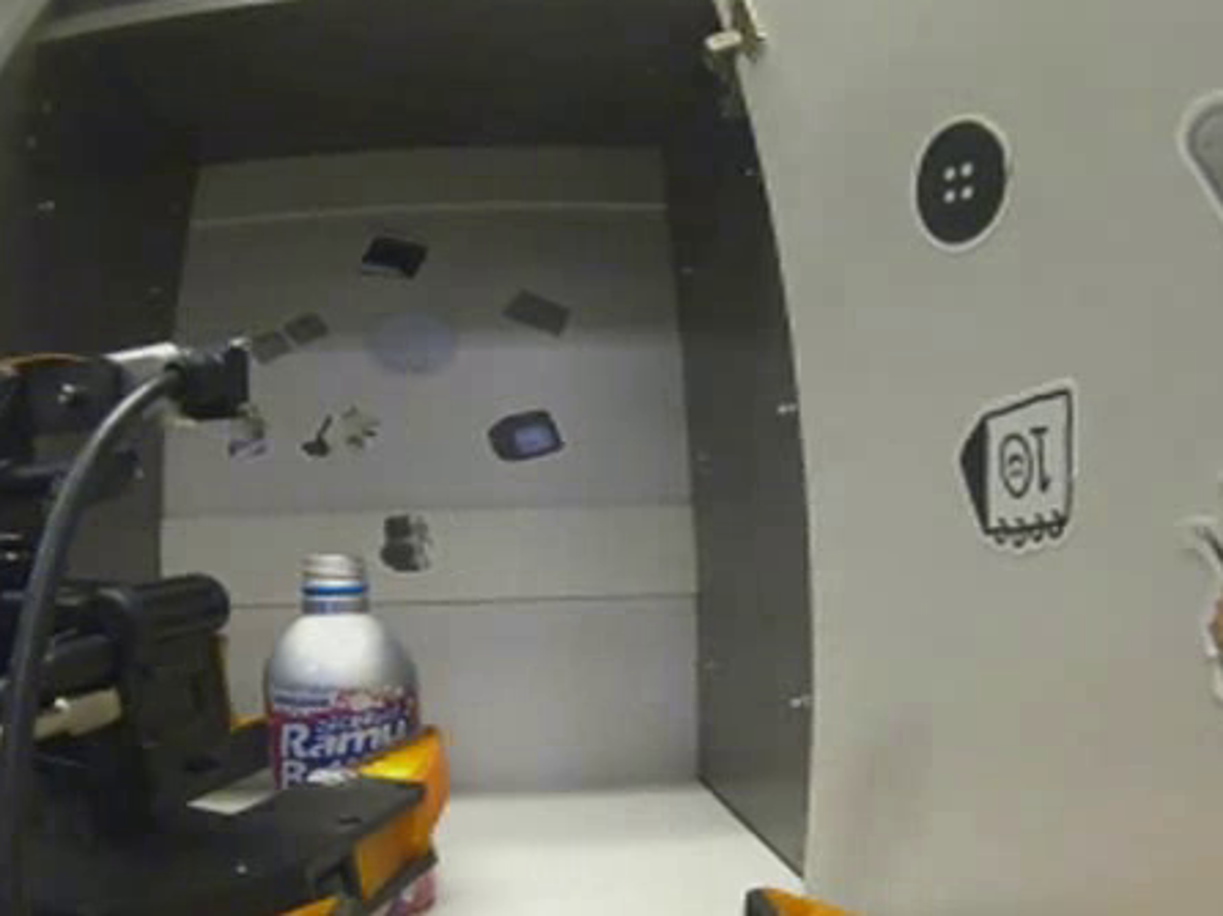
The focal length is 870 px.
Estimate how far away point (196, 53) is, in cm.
39.9
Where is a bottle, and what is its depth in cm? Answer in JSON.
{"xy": [335, 662], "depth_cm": 34.5}
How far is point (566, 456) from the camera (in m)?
0.61
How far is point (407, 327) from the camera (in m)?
0.61
